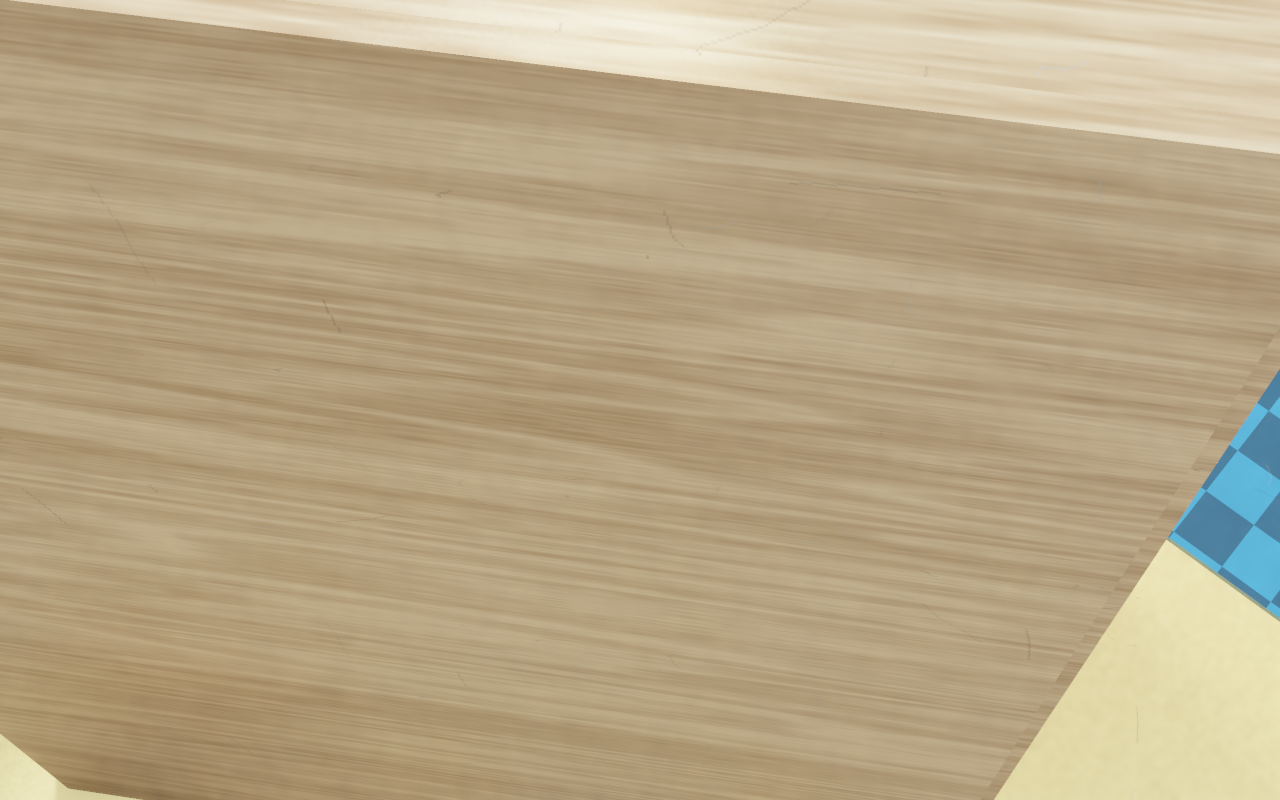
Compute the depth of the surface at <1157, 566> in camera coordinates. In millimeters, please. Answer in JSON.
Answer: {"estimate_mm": 648}
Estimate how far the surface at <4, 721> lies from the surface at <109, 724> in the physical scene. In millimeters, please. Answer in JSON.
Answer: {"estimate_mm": 37}
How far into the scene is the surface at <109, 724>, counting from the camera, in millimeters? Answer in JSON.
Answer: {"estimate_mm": 529}
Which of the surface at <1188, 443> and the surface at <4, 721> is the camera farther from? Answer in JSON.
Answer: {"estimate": "surface at <4, 721>"}
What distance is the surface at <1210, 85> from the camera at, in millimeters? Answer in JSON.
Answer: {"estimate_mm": 202}
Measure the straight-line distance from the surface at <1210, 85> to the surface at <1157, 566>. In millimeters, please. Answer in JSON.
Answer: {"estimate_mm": 468}
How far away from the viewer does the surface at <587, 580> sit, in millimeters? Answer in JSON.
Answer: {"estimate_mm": 356}
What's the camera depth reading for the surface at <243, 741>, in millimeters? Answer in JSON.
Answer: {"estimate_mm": 523}
